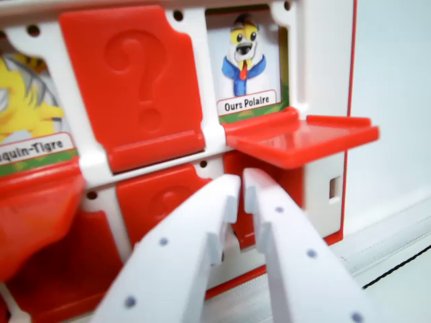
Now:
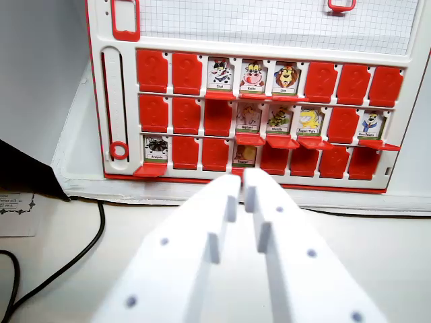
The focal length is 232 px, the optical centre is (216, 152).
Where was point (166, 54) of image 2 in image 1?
out of view
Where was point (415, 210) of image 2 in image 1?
[408, 245]
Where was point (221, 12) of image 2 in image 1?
out of view
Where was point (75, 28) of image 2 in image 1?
out of view
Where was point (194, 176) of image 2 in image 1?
out of view
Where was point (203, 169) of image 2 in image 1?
out of view
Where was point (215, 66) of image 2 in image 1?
out of view
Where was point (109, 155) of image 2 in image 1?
out of view
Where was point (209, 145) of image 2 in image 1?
out of view
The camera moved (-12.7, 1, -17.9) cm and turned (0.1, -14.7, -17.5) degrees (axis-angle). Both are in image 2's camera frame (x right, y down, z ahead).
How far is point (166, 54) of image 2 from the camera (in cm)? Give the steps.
Match in image 1: out of view, so can't triangulate
Depth ≈ 21.4 cm
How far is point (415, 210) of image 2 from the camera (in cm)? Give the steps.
Match in image 1: (408, 245)
Lens distortion: small
Corrected for the turn = (408, 245) rotated by (-0.1, 14.7, 17.5) degrees = (483, 352)
Disparity in y = 352 − 210 = 142 px
Pixels from centre = 352 − 152 = 200 px
Depth = (focal length × move down − pixels from centre × move ahead) ÷ disparity = (232 × 1 − 200 × (-17.9)) ÷ 142 = (232 − (-3580)) ÷ 142 = 3812 ÷ 142 = 26.8 cm
